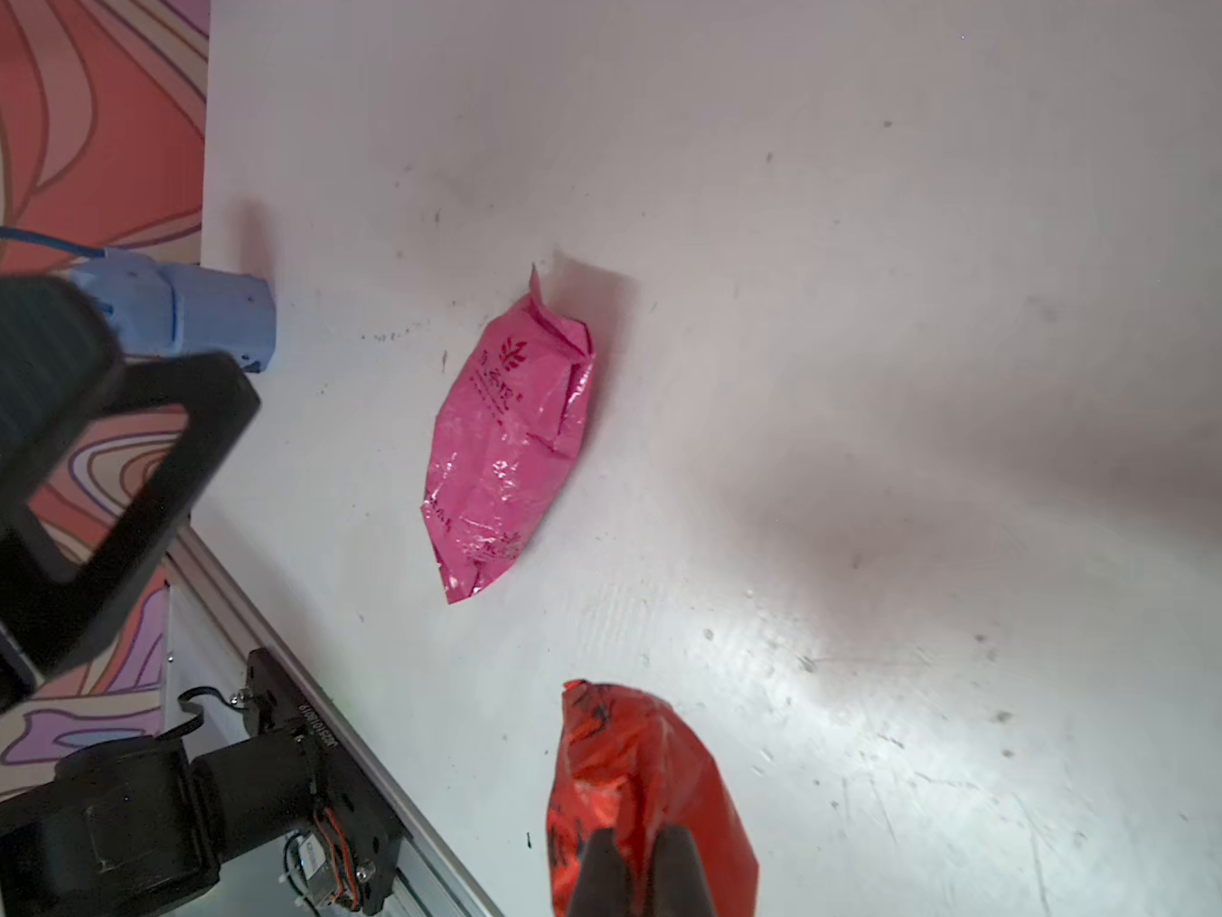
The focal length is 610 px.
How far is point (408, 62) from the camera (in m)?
0.302
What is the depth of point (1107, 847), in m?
0.157
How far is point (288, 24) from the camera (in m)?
0.368
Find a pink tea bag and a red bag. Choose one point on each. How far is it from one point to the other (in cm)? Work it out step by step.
Pink tea bag: pixel (510, 421), depth ≈ 23.4 cm
Red bag: pixel (636, 772), depth ≈ 9.6 cm
Offset across the image ≈ 9.0 cm
Depth offset = 23.4 - 9.6 = 13.8 cm
Straight-line distance = √(offset across the image² + depth offset²) = √(9.0² + 13.8²) = 16.5 cm
